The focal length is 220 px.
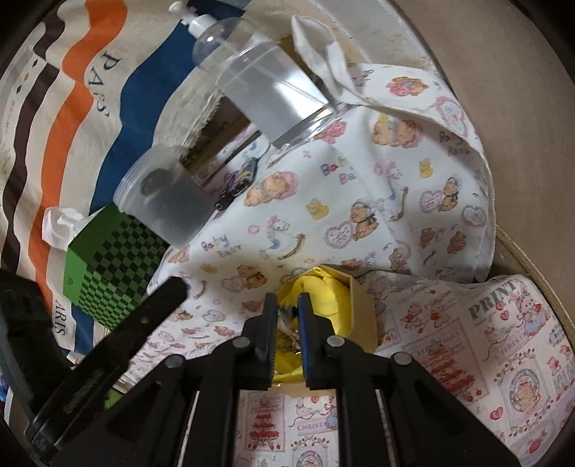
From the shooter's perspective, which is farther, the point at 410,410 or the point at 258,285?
the point at 258,285

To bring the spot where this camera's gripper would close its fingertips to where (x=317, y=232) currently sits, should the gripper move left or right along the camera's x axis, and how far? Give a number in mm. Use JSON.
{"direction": "right", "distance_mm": 26}

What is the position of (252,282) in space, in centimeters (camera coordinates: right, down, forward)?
(-3.8, 4.5, 24.4)

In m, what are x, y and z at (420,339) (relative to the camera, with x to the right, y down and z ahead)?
(0.111, 0.080, 0.143)

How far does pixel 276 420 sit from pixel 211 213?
233 millimetres

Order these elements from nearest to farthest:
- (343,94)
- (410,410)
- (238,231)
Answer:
(410,410) → (343,94) → (238,231)

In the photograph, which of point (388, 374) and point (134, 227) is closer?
point (388, 374)

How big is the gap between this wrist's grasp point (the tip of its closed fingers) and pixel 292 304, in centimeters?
10.2

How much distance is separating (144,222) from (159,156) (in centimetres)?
7.9

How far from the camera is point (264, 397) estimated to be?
19.4 centimetres

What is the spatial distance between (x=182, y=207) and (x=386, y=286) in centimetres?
22.8

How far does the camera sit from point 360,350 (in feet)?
0.244

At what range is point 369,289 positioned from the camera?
0.215 meters

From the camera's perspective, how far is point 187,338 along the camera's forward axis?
0.321 metres

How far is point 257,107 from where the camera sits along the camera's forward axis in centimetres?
18.1

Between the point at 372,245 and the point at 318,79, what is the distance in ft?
0.554

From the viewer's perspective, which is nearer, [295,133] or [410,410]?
[410,410]

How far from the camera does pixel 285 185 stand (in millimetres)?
169

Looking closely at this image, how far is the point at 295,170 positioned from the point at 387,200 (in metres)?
0.075

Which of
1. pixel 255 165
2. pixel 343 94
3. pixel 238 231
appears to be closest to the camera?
pixel 343 94

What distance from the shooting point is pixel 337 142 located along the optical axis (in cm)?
14.5

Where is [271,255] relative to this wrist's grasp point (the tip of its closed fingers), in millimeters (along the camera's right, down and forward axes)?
(-15, -24, 80)

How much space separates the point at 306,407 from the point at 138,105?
0.367m

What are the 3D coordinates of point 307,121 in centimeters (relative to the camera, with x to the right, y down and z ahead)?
(2.1, -11.5, 18.7)

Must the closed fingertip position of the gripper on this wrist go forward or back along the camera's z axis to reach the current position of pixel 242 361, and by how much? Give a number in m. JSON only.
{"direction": "back", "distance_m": 0.054}

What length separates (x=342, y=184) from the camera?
0.173 m

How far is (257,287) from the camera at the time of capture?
0.811ft
